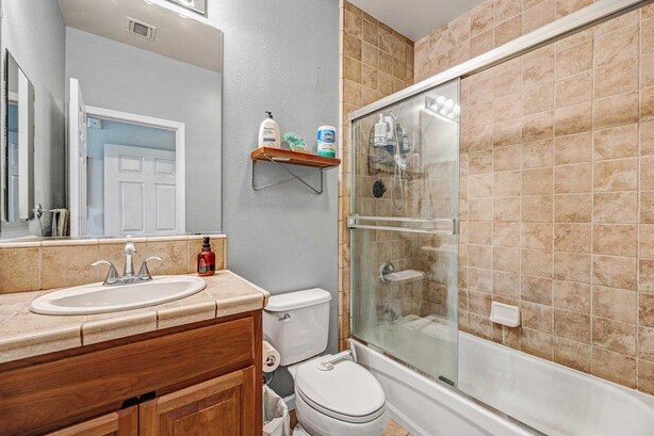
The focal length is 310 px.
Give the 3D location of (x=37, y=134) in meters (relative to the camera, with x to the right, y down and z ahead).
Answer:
(-1.07, -0.31, 1.15)

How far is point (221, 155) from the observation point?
5.08ft

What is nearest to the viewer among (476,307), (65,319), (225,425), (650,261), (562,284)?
(65,319)

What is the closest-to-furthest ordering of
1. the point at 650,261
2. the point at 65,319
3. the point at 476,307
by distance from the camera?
the point at 65,319 < the point at 650,261 < the point at 476,307

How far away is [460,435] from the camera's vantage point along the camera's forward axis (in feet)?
4.58

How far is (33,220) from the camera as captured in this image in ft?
3.76

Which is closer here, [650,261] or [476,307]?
[650,261]

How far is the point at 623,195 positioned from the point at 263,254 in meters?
1.79

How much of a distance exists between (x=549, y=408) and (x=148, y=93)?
2491 millimetres

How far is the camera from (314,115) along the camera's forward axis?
189cm

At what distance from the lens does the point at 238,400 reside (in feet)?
3.45

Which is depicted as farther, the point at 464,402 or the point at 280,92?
the point at 280,92

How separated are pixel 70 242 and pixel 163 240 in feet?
1.03

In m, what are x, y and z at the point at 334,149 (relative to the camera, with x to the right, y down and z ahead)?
(0.05, -0.41, 1.85)

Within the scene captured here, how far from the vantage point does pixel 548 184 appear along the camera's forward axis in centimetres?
169

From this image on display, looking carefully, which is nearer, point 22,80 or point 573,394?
point 22,80

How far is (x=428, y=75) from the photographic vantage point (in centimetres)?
234

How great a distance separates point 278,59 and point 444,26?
1.30 m

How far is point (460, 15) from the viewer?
2089 millimetres

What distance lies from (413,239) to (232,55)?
4.48ft

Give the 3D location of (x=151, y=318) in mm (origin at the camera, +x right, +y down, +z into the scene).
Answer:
(-481, 275, 855)

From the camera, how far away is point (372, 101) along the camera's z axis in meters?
2.16

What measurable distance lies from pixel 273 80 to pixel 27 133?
1.09 meters
